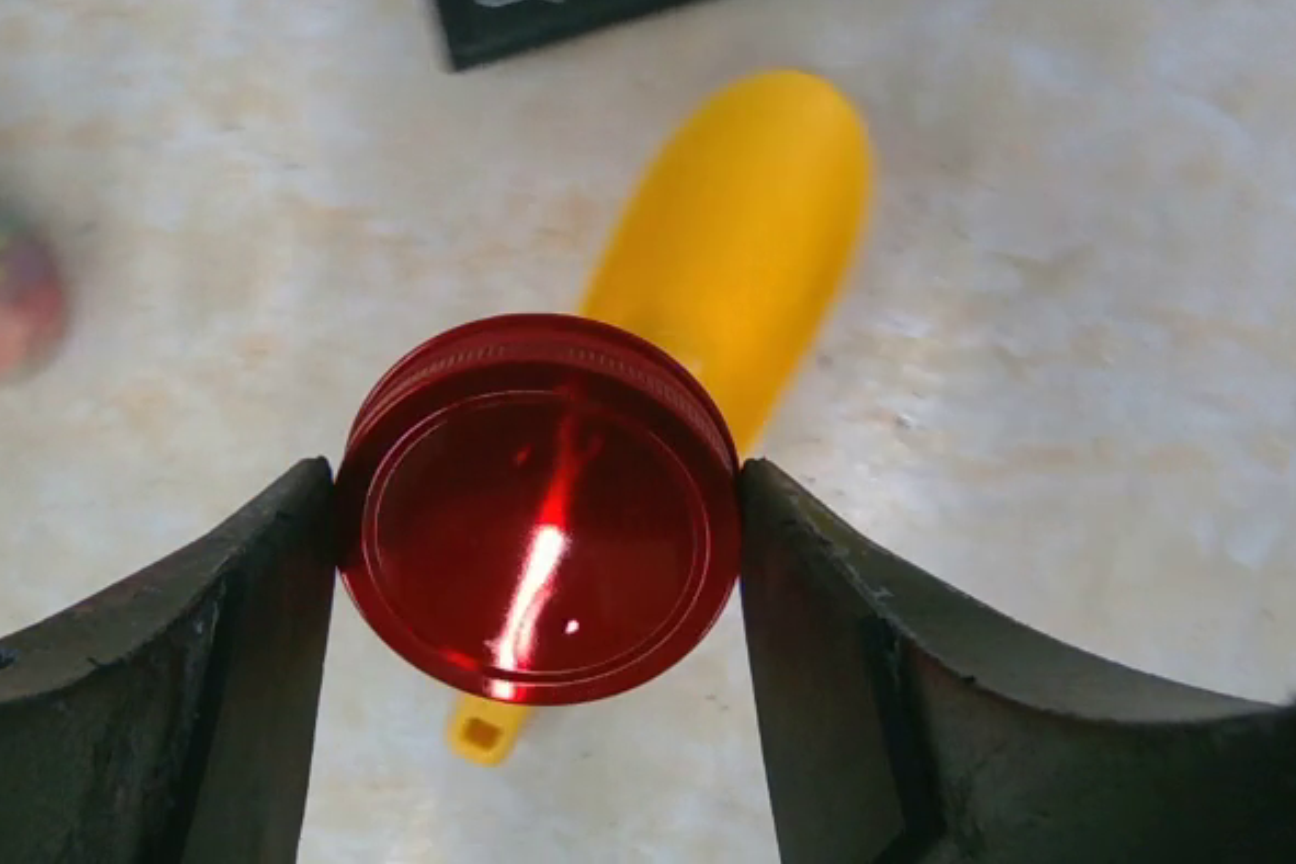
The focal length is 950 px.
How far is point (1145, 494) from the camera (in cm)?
27.9
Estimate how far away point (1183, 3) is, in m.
0.255
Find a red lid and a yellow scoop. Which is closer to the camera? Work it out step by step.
Red lid: at (540, 459), depth ≈ 13.6 cm
Yellow scoop: at (722, 270), depth ≈ 23.6 cm
Comparison: 13.6 < 23.6
Closer to the camera: red lid
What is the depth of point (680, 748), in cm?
31.5
